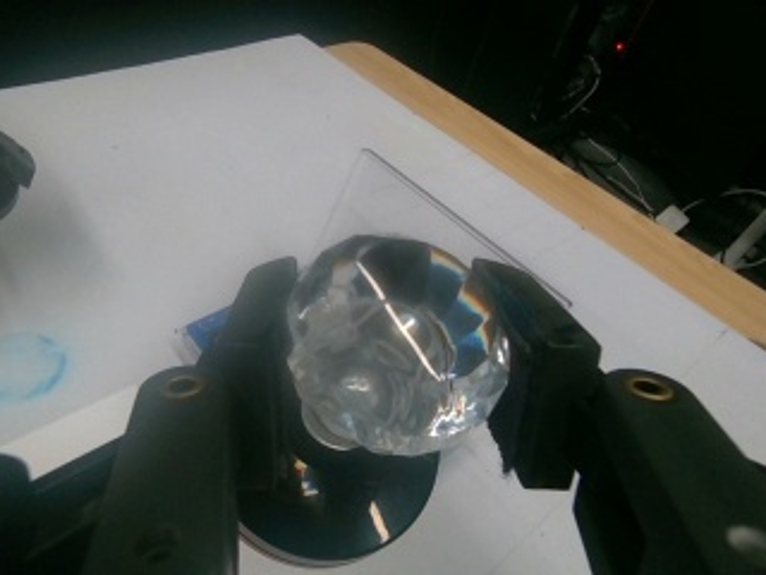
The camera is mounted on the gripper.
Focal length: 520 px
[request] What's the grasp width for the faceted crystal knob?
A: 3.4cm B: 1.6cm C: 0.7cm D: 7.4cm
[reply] A
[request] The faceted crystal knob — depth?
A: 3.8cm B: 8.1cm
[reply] B
